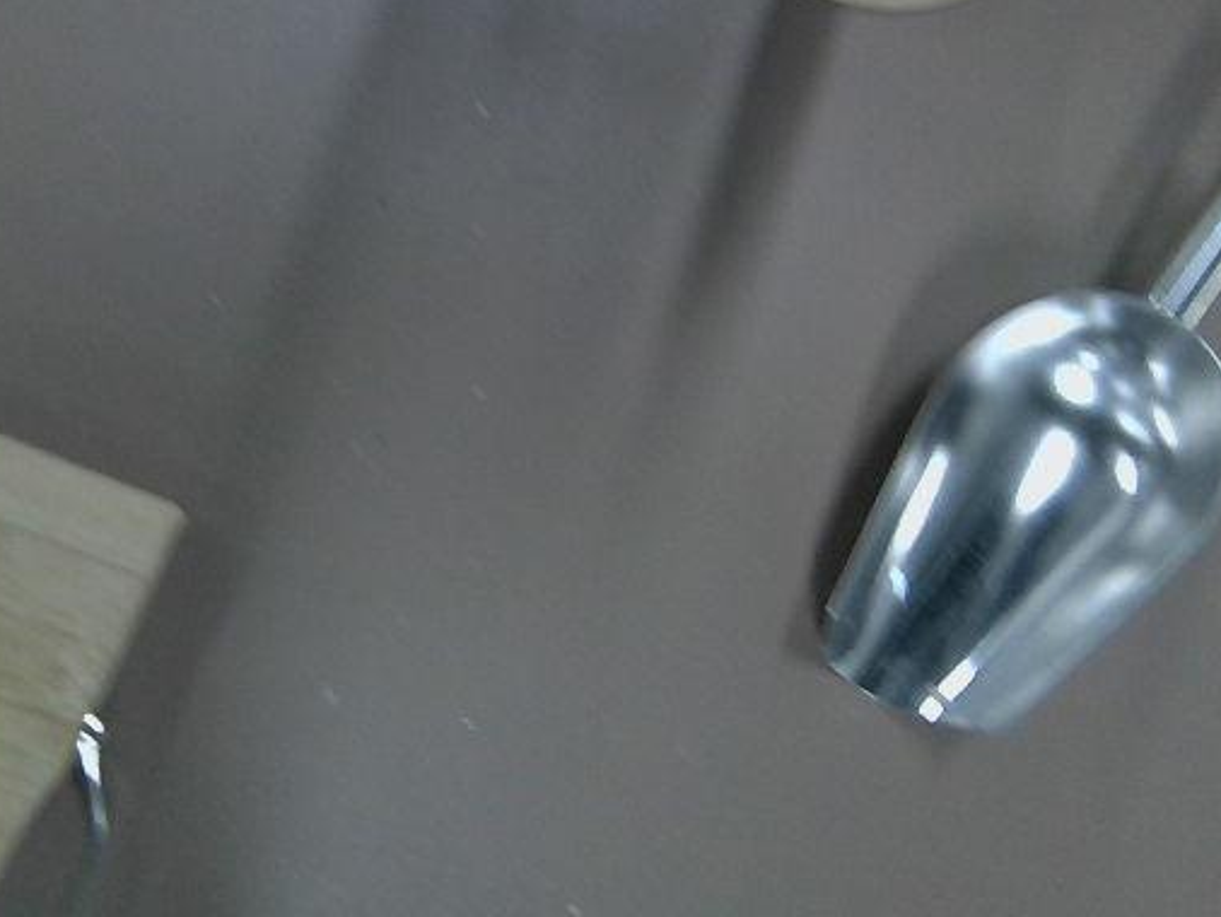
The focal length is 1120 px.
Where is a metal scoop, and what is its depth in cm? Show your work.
Position in the image: (1067, 464)
Endpoints: (993, 324), (1210, 531)
Span in the image = sqrt((1210 - 993)^2 + (531 - 324)^2) = 300 px
True span: about 9.2 cm
Distance = focal length * true span / span in the image = 1120 * 9.2 / 300 = 34.3 cm
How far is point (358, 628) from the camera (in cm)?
34.1
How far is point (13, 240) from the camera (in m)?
0.336
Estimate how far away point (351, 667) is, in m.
0.340
